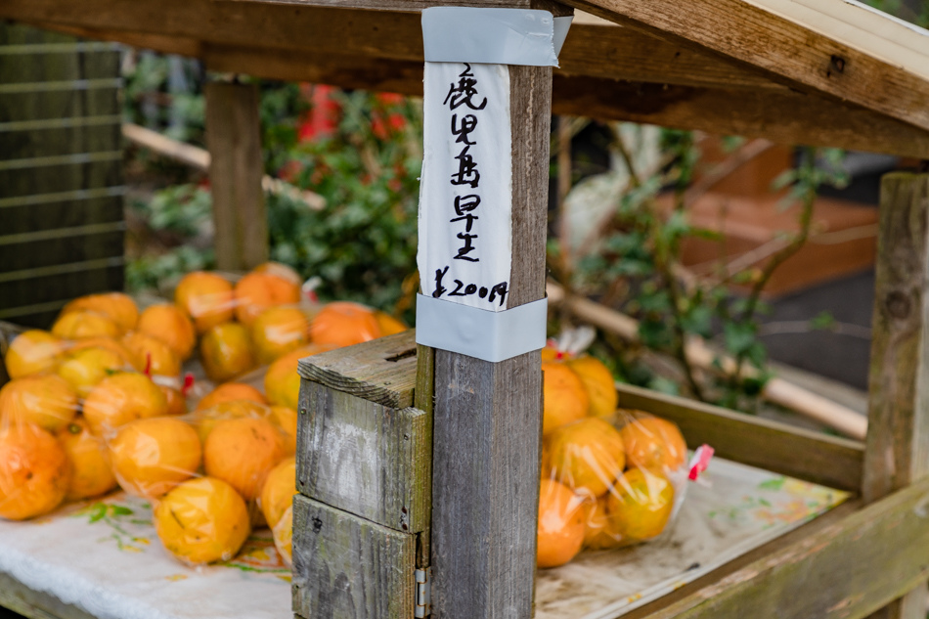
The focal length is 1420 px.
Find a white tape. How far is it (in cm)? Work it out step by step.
Location: (493, 36)
Edge pixels: (422, 32), (563, 38)
Size in pixels = √((563 - 422)² + (38 - 32)²) = 141 px
Actual size ≈ 10.6 cm
Depth = focal length × actual size / size in pixels = 1420 × 10.6 / 141 = 106.8 cm
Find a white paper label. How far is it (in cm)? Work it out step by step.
Location: (465, 184)
Edge pixels: (464, 63), (465, 303)
Size in pixels = √((465 - 464)² + (303 - 63)²) = 240 px
Actual size ≈ 18.5 cm
Depth = focal length × actual size / size in pixels = 1420 × 18.5 / 240 = 109.5 cm
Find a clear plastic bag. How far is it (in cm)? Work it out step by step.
Location: (600, 462)
Edge pixels: (575, 332), (618, 546)
Size in pixels = √((618 - 575)² + (546 - 332)²) = 218 px
Actual size ≈ 21.7 cm
Depth = focal length × actual size / size in pixels = 1420 × 21.7 / 218 = 141.3 cm
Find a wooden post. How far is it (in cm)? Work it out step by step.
Location: (495, 411)
Edge pixels: (471, 618), (534, 66)
Size in pixels = √((534 - 471)² + (618 - 66)²) = 556 px
Actual size ≈ 44.5 cm
Depth = focal length × actual size / size in pixels = 1420 × 44.5 / 556 = 113.7 cm
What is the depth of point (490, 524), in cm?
112.8
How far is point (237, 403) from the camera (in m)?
1.515
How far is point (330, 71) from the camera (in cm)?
177.7
